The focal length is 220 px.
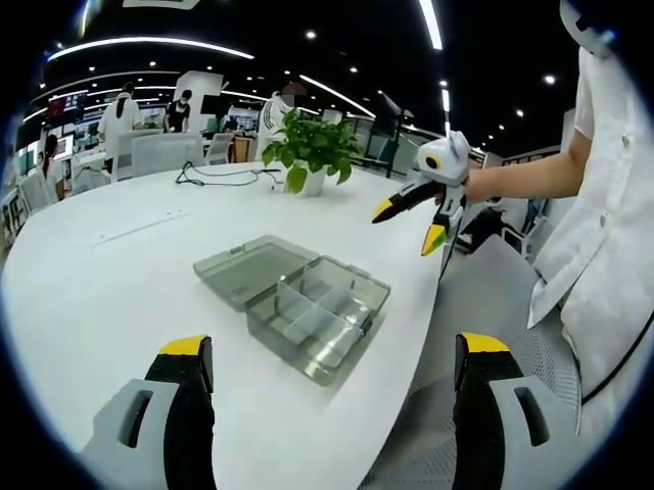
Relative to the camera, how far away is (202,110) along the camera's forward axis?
8.312ft

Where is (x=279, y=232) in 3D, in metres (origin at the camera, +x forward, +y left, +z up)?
(0.469, 0.116, 0.026)

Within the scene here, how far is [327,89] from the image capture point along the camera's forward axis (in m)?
4.292

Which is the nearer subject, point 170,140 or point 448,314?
point 448,314

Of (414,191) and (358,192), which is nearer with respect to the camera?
(414,191)

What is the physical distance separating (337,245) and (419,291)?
0.199 metres

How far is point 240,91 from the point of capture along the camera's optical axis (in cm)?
418.2

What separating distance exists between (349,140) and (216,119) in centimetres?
340.8

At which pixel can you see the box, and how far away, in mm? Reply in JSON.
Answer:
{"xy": [307, 306], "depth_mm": 232}

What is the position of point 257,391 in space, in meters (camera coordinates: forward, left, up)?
(0.162, 0.072, -0.142)

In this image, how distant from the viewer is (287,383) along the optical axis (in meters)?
0.179

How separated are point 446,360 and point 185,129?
4.296m

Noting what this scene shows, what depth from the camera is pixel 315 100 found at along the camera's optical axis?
4.660 m

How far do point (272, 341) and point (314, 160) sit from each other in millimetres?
602

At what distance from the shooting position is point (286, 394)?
0.168m

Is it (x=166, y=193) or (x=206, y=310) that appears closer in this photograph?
(x=206, y=310)

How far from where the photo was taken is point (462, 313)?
278 millimetres

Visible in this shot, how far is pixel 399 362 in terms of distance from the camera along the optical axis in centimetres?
22.6
